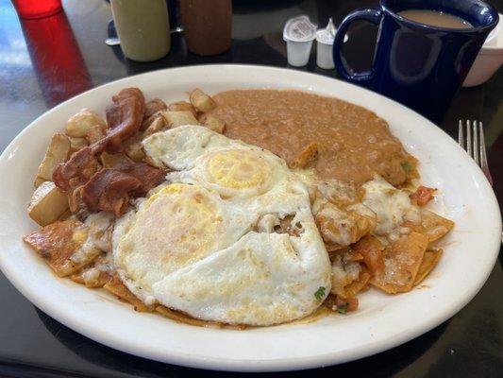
Q1. What's the straight distance from the fried egg located at (x=223, y=233) over to the tortilla chip located at (x=61, y=246)? In inches, please. No need to be exact. Number only.
A1. 4

Q2. Which one is closer to the lens, the diced potato located at (x=54, y=156) or the white lid located at (x=299, y=29), in this image?
A2. diced potato

Q3. Next: the fried egg located at (x=223, y=233) or the metal fork, which is closer to the camera?
A3. fried egg

Q4. Estimate the camera's range to pixel (x=23, y=147). In inches, please. No need to be exact. Number only.
A4. 19

Q5. between pixel (x=3, y=168) and pixel (x=6, y=20) which is further from camera
A5. pixel (x=6, y=20)

